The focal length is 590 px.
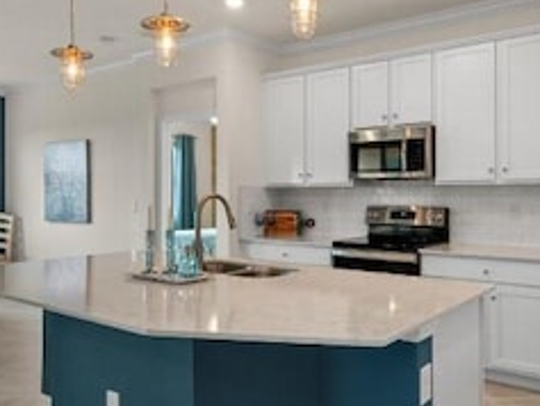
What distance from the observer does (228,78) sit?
17.2ft

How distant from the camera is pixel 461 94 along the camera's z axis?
165 inches

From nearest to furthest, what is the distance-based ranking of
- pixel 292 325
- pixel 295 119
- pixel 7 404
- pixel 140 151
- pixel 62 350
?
pixel 292 325, pixel 62 350, pixel 7 404, pixel 295 119, pixel 140 151

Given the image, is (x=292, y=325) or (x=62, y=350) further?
(x=62, y=350)

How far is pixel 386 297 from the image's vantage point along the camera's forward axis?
2.16 meters

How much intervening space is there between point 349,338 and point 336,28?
3.99m

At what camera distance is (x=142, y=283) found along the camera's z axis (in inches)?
99.8

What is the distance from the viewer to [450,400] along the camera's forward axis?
212 cm

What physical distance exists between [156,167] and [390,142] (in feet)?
8.69

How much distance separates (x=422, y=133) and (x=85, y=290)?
287cm

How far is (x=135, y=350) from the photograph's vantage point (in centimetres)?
232

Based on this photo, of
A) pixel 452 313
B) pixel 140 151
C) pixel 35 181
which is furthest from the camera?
pixel 35 181

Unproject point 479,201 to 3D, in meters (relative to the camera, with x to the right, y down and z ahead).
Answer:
(1.63, -0.01, 4.41)

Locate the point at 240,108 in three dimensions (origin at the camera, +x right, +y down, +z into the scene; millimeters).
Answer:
(-238, -861, 5303)

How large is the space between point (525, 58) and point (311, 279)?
2371mm

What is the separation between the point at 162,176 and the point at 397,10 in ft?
9.70

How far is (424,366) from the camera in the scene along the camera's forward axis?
190cm

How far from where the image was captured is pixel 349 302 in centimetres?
209

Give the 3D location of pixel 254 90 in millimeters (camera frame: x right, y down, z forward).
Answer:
(-119, -1051, 5421)

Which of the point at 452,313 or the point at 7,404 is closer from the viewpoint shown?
the point at 452,313

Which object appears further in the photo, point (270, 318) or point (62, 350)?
point (62, 350)

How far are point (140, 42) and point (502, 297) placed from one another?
397 centimetres

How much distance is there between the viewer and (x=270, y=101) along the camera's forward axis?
541 centimetres
